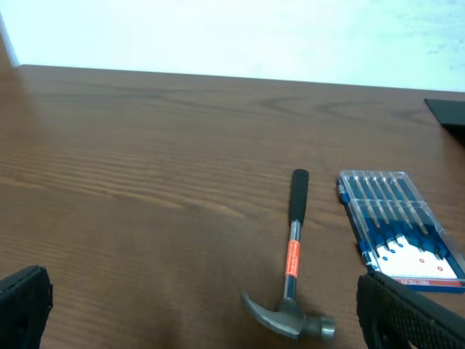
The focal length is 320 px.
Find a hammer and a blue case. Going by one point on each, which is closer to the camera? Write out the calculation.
Hammer: pixel (288, 321), depth ≈ 21.1 cm
Blue case: pixel (409, 250), depth ≈ 26.3 cm
Compare the depths: 21.1 < 26.3
Answer: hammer
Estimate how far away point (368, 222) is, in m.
0.280
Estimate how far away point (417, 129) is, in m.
0.426
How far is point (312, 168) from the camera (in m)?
0.365
